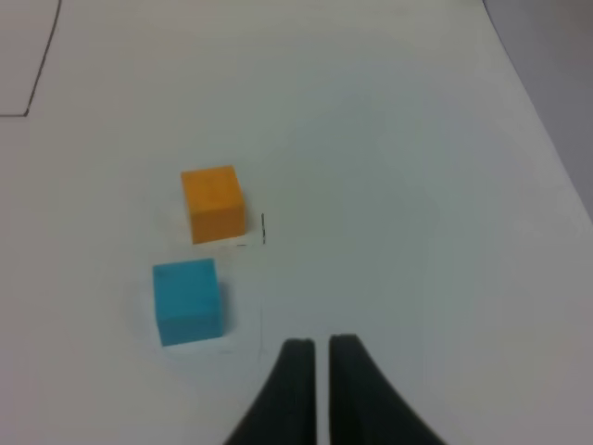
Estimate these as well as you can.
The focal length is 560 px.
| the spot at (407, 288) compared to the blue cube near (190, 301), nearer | blue cube near (190, 301) |
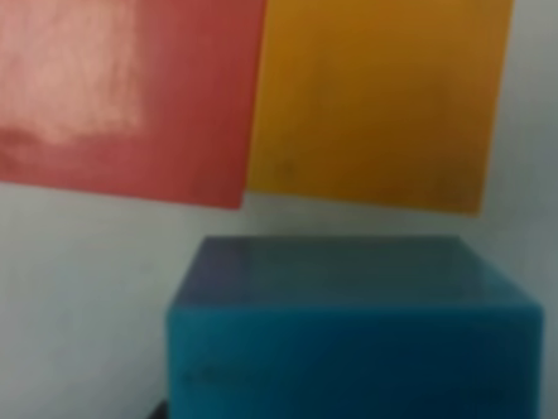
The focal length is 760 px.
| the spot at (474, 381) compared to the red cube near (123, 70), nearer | spot at (474, 381) |
